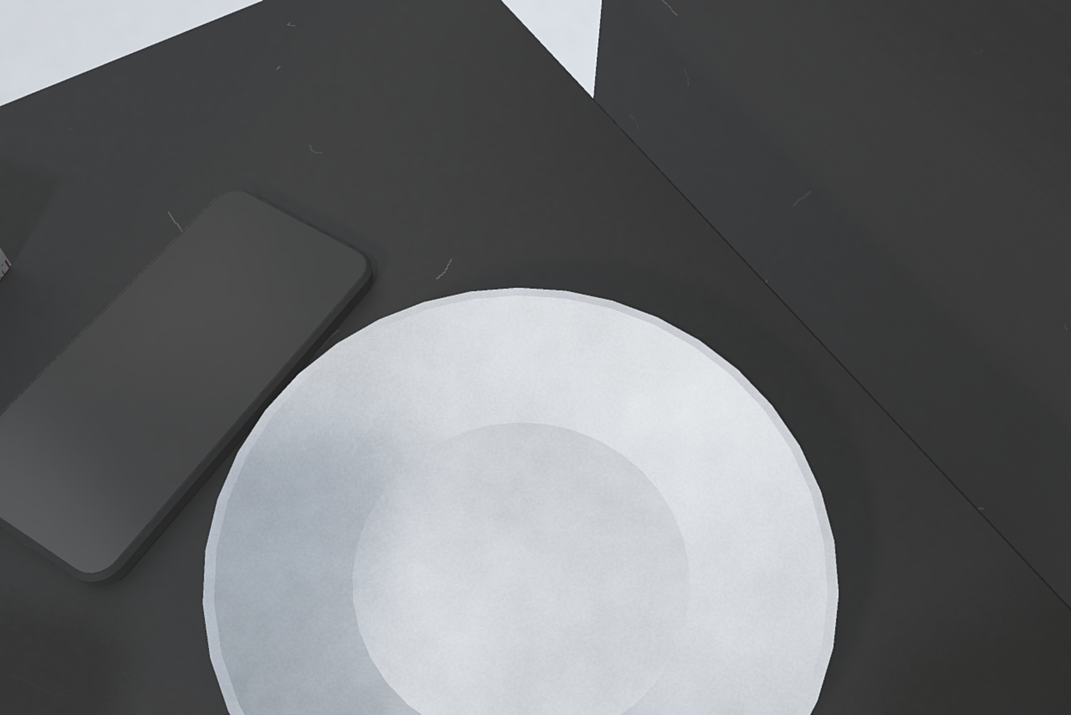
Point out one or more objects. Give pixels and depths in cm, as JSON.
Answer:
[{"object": "plate", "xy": [520, 526], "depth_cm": 33.2}]

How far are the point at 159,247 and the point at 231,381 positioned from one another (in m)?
0.070

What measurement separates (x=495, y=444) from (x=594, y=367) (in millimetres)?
40

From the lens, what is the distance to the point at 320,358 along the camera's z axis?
0.338 metres

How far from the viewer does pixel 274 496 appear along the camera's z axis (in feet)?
1.053

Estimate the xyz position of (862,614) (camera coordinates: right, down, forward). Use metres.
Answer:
(0.097, 0.076, 0.324)

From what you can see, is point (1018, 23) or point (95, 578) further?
point (1018, 23)

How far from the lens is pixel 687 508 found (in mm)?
334

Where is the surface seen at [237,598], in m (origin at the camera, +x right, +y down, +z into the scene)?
(-0.083, 0.067, 0.302)

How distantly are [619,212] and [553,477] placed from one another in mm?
113

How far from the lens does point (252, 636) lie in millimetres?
298

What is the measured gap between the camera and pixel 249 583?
0.306 metres

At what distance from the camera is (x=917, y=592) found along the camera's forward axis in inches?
12.91

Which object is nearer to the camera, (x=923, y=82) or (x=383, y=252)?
(x=383, y=252)

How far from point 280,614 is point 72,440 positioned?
93 mm

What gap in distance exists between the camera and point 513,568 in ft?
1.067

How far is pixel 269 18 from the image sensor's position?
0.452 meters

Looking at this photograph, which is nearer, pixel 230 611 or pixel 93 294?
pixel 230 611
